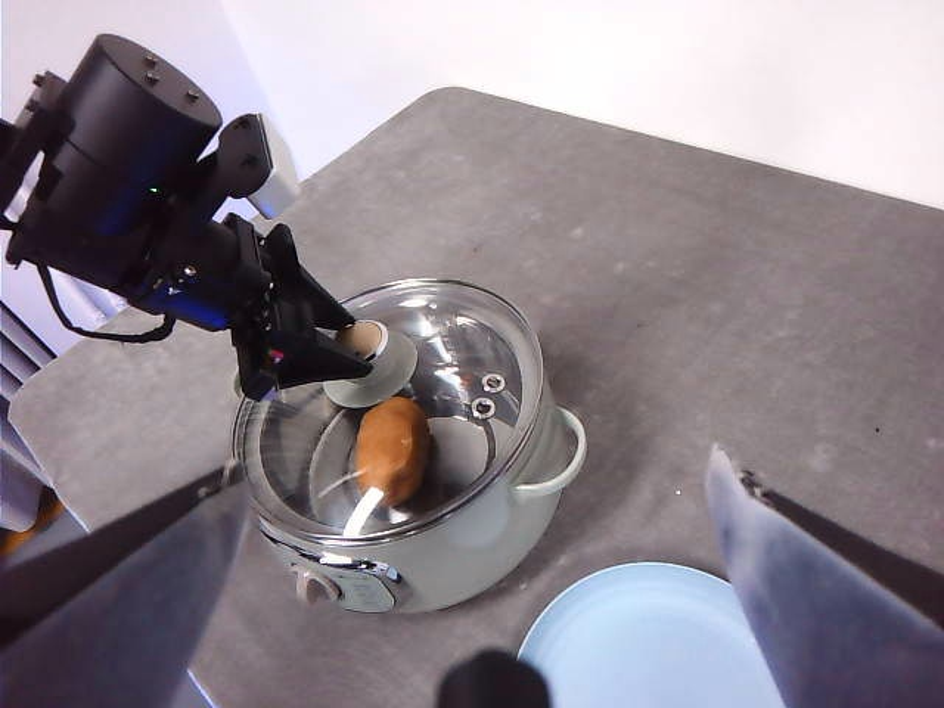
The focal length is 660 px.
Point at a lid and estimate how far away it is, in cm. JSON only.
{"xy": [477, 376], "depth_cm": 56.9}
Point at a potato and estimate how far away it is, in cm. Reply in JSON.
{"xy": [391, 453], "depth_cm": 49.8}
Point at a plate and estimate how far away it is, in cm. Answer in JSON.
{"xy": [640, 634], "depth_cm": 47.2}
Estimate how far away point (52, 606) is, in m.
0.077
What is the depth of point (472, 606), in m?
0.515
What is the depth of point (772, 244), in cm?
69.6
